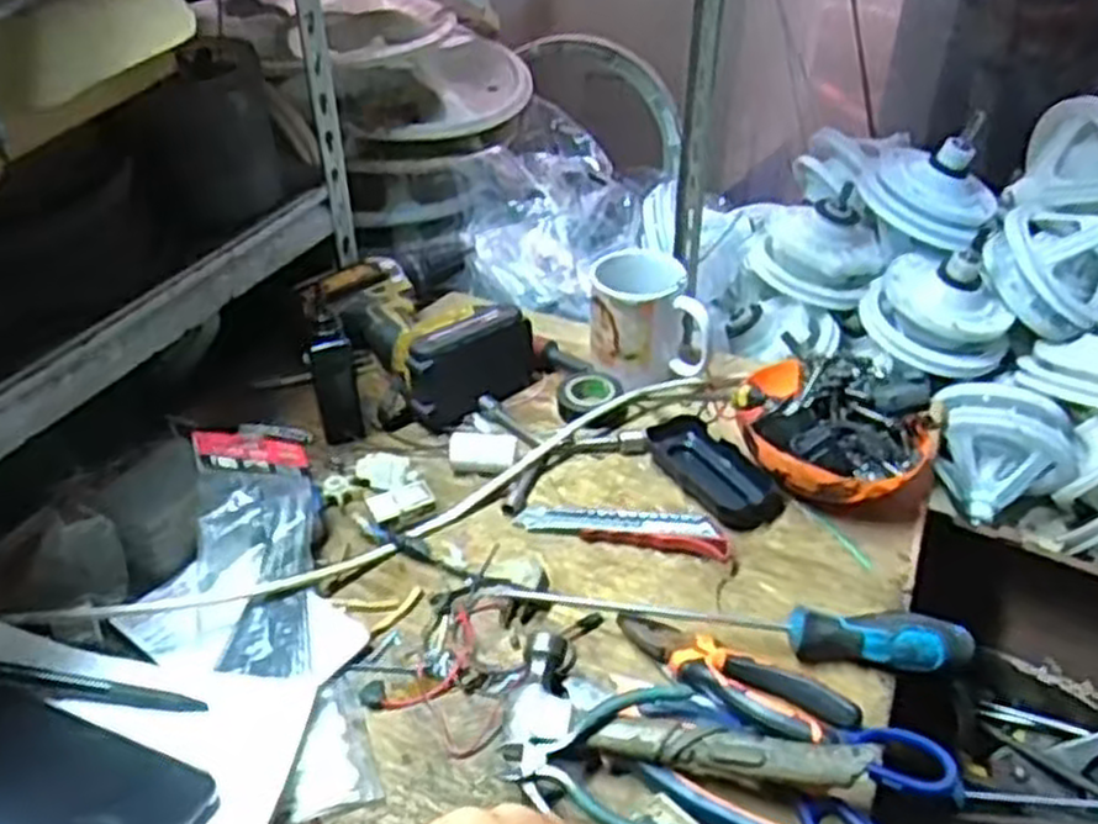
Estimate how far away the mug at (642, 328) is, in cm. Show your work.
Edge pixels: (640, 248), (640, 388)
Real span parallel to the image plane ≈ 12.3 cm
Span in pixels = 388 - 248 = 140 px
Focal length ≈ 970 px
Depth = focal length * real span / span in pixels = 970 * 12.3 / 140 = 85.2 cm
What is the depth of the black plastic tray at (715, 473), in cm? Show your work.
Edge pixels: (660, 423), (771, 522)
Real span parallel to the image plane ≈ 11.6 cm
Span in pixels = sqrt((771 - 660)^2 + (522 - 423)^2) = 149 px
Depth = focal length * real span / span in pixels = 970 * 11.6 / 149 = 75.5 cm
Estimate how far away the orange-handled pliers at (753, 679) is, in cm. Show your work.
Edge pixels: (619, 625), (861, 727)
Real span parallel to the image plane ≈ 16.5 cm
Span in pixels = sqrt((861 - 619)^2 + (727 - 625)^2) = 263 px
Depth = focal length * real span / span in pixels = 970 * 16.5 / 263 = 60.9 cm
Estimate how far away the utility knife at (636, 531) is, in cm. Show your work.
Edge pixels: (516, 516), (732, 551)
Real span parallel to the image plane ≈ 16.1 cm
Span in pixels = sqrt((732 - 516)^2 + (551 - 516)^2) = 219 px
Depth = focal length * real span / span in pixels = 970 * 16.1 / 219 = 71.3 cm
